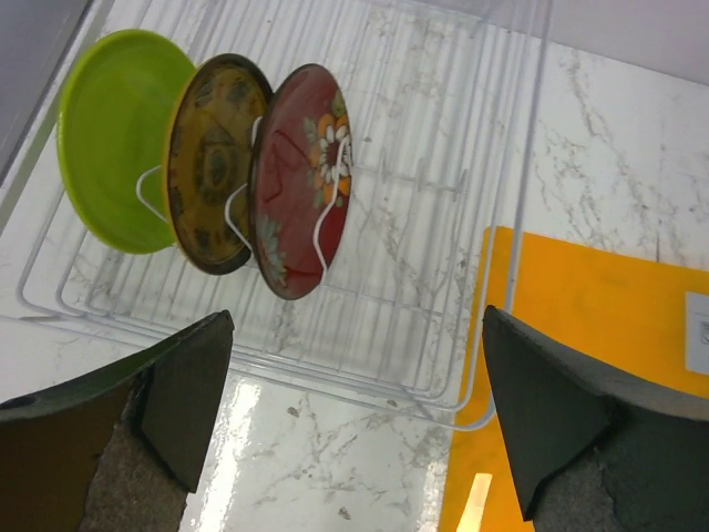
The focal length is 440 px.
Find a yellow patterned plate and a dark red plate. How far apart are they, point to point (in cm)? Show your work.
Yellow patterned plate: at (227, 94), depth: about 29.2 cm
Dark red plate: at (304, 128), depth: about 29.4 cm
Offset across the image: about 5.6 cm
Depth offset = 29.4 - 29.2 = 0.2 cm
Distance = sqrt(offset across the image^2 + depth offset^2) = sqrt(5.6^2 + 0.2^2) = 5.6 cm
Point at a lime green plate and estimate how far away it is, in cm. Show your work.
Pixel: (124, 88)
Edge pixels: (107, 244), (134, 30)
Span in pixels = sqrt((134 - 107)^2 + (244 - 30)^2) = 216 px
Real span: about 13.4 cm
Depth = focal length * real span / span in pixels = 440 * 13.4 / 216 = 27.3 cm
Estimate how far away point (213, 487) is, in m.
0.326
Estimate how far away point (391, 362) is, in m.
0.361
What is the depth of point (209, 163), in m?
0.295
